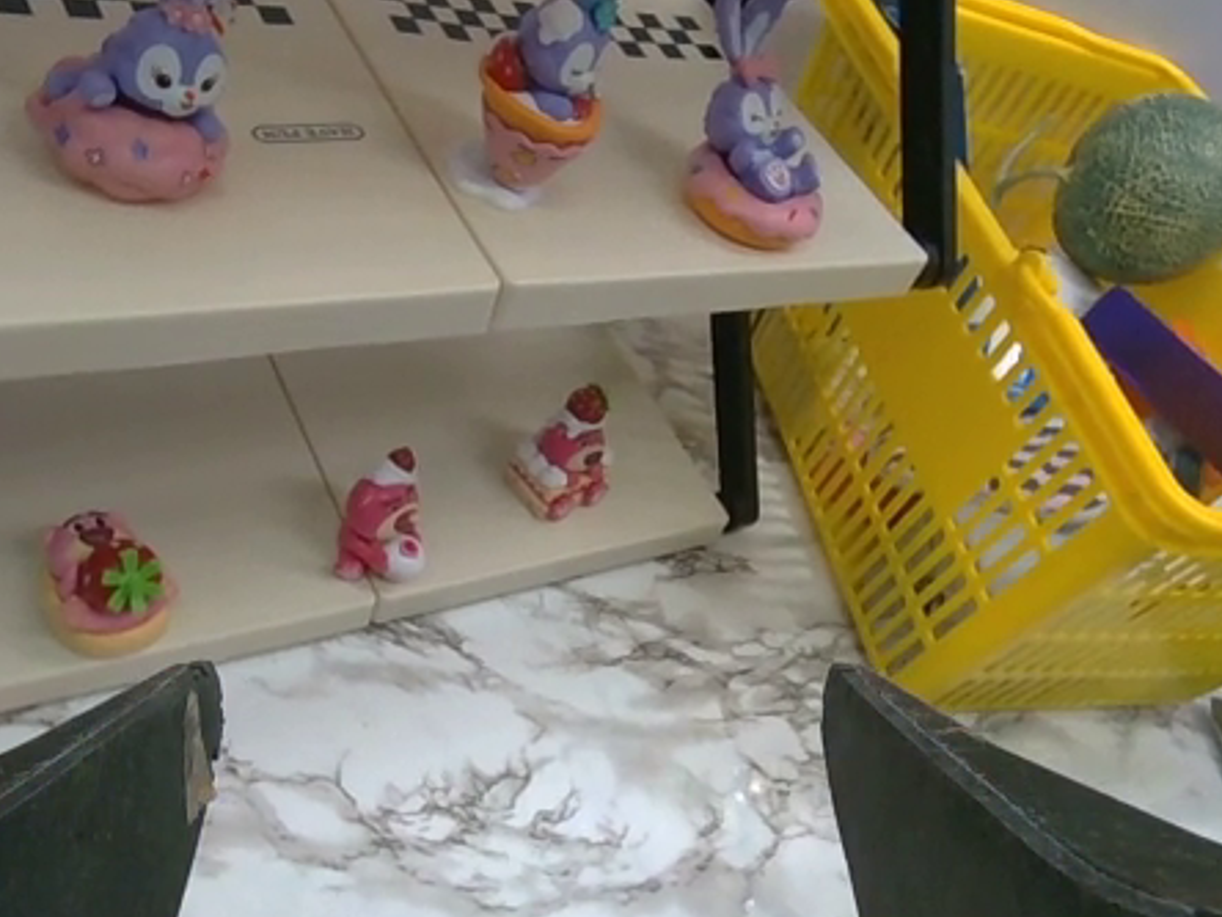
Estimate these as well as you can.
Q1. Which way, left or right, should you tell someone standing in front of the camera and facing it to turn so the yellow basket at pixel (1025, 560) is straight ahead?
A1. Left

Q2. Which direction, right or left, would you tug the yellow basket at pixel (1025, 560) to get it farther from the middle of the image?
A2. Right

